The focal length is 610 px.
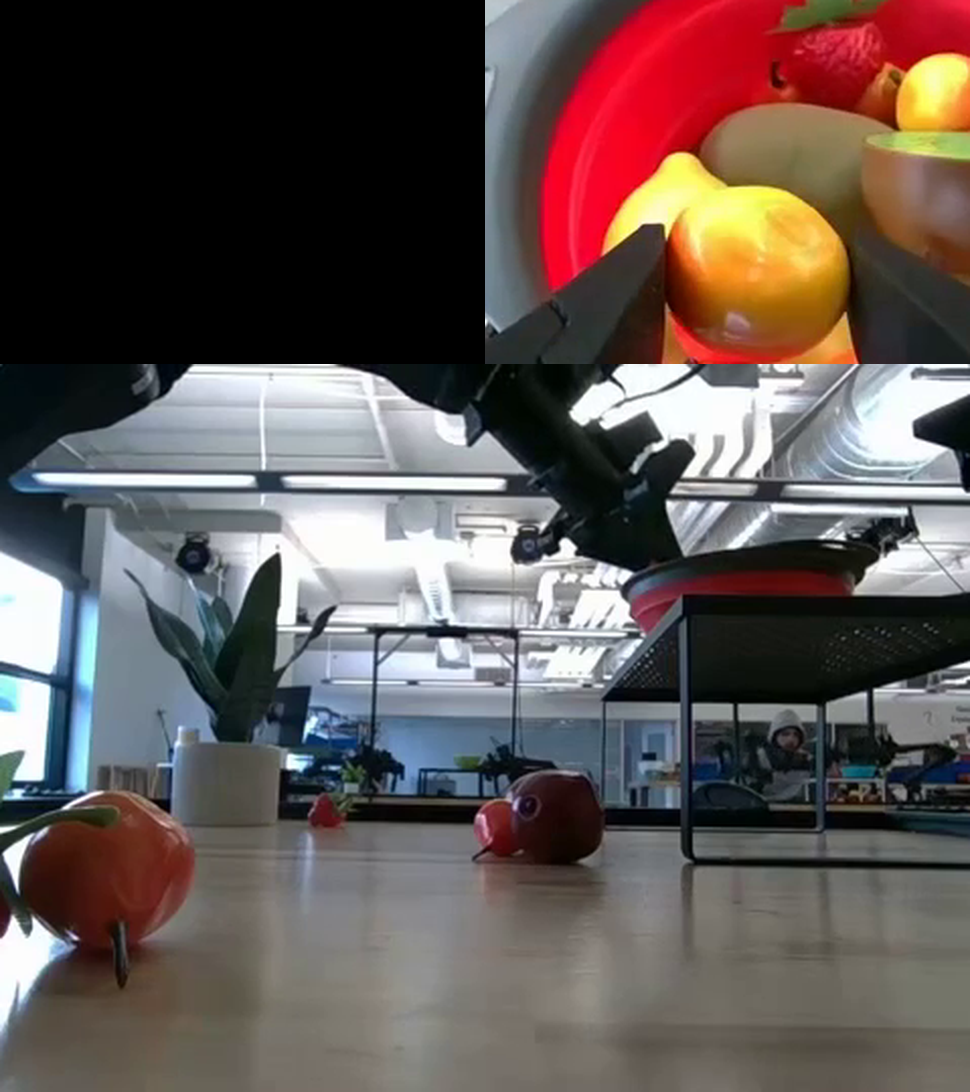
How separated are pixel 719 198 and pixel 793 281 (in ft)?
0.064

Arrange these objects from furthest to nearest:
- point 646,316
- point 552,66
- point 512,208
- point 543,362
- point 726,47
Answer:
point 726,47 > point 552,66 > point 512,208 > point 646,316 > point 543,362

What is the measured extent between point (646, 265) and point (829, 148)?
0.093 m

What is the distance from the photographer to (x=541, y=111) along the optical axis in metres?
0.157

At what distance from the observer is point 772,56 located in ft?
0.644

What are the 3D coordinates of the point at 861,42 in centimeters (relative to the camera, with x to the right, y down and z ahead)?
(4.2, -4.4, 19.0)

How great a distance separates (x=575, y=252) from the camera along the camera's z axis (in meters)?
0.152

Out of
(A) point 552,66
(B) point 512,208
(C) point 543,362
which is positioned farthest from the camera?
(A) point 552,66

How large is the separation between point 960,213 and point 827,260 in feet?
0.170

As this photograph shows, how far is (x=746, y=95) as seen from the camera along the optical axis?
19.8 centimetres

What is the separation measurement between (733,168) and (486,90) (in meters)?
0.071

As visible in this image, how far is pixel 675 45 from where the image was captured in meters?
0.191

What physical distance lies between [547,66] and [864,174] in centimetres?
8.9

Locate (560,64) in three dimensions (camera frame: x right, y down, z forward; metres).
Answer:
(-0.047, -0.033, 0.165)

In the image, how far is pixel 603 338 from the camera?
67mm

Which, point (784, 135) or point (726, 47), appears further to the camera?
point (726, 47)

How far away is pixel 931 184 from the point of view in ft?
0.444

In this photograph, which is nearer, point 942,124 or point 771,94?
point 942,124

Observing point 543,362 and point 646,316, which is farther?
point 646,316

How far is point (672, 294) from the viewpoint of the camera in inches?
3.94

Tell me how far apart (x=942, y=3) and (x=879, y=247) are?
0.130 metres

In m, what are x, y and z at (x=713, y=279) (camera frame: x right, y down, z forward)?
(-0.002, 0.015, 0.094)

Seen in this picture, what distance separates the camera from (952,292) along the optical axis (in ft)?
0.262
